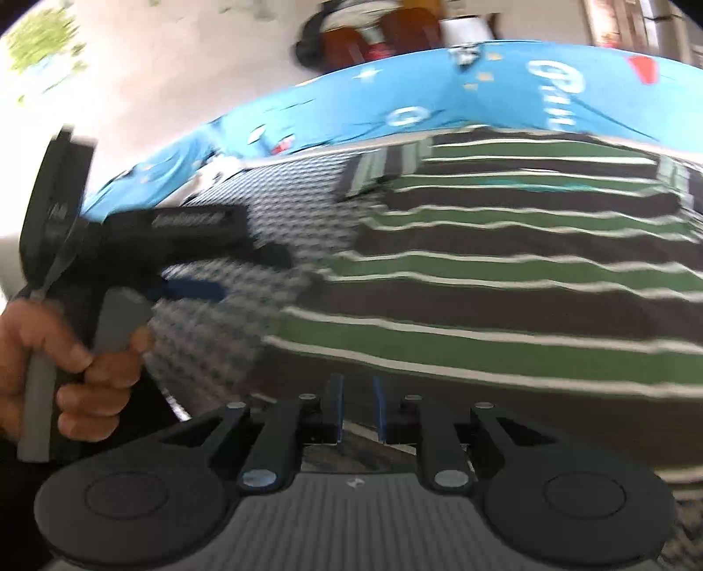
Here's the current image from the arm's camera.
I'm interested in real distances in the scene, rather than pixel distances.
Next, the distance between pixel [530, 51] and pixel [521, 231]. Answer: Approx. 0.401 m
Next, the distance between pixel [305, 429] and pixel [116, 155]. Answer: Approx. 1.376 m
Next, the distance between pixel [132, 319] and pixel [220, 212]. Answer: Approx. 0.091 m
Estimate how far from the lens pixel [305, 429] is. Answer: Approx. 0.086 m
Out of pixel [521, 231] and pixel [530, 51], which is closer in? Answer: Pixel [521, 231]
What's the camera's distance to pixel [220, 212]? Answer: Approx. 0.150 m
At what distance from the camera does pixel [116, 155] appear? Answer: Approx. 0.919 m
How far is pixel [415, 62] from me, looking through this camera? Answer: Approx. 0.490 m
